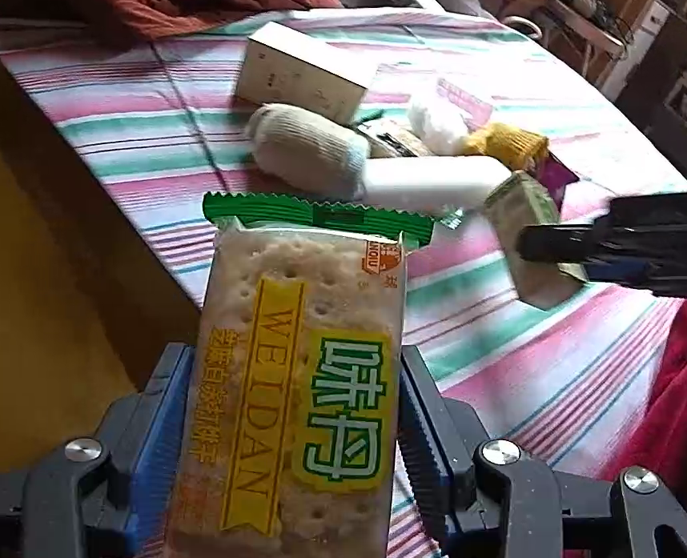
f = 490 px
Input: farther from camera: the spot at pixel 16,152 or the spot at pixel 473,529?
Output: the spot at pixel 16,152
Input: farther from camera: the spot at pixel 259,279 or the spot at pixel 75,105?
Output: the spot at pixel 75,105
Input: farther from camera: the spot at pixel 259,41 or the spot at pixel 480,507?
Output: the spot at pixel 259,41
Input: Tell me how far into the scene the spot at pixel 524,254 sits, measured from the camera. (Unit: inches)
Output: around 9.8 inches
